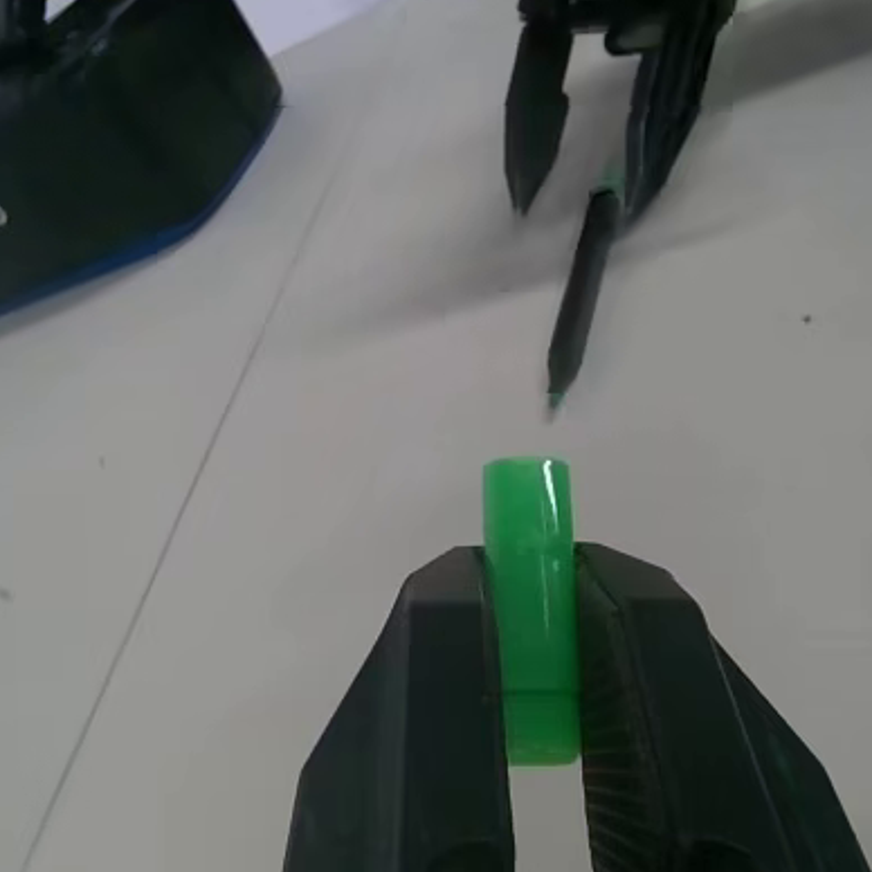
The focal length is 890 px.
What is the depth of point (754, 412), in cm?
22.6
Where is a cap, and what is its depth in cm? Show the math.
Pixel: (531, 612)
Edges: (525, 456), (537, 764)
Size in the image = √((537 - 525)² + (764 - 456)²) = 308 px
Actual size ≈ 3.2 cm
Distance = focal length × actual size / size in the image = 890 × 3.2 / 308 = 9.2 cm
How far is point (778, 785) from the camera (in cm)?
6.4
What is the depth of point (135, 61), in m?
0.484
